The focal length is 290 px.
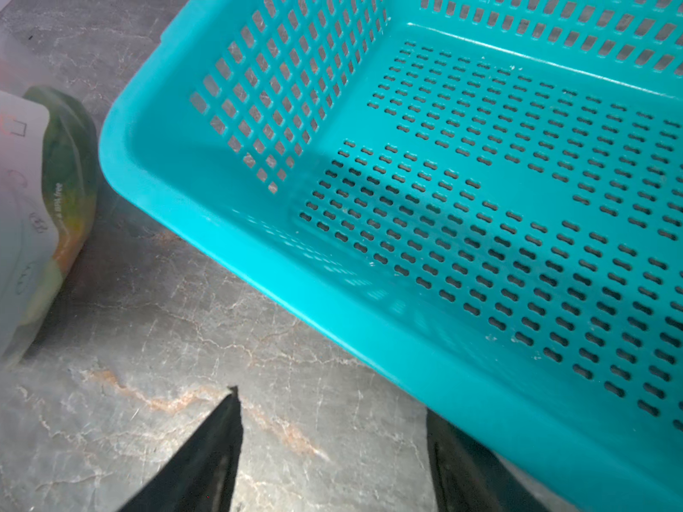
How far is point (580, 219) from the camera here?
177 millimetres

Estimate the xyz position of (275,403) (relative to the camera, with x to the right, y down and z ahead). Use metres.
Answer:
(-0.040, 0.084, 0.178)

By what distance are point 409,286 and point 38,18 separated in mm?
520

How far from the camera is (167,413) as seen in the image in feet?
0.608

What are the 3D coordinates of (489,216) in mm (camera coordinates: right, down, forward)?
(93, -24, 183)

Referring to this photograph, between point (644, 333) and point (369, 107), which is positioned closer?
point (644, 333)

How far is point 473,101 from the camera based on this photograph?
0.672 feet

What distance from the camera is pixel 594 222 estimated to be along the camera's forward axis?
0.175m

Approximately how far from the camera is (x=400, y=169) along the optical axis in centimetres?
19.7

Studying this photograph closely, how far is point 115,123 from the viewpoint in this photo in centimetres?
10.8

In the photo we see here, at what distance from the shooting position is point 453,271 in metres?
0.176

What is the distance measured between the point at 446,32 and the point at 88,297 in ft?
1.104

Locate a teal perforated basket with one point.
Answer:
[229,248]

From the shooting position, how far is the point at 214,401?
0.183m

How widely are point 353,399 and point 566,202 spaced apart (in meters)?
0.171

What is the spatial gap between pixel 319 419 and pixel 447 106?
213 mm

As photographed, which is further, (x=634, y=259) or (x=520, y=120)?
(x=520, y=120)

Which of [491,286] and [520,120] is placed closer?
[491,286]
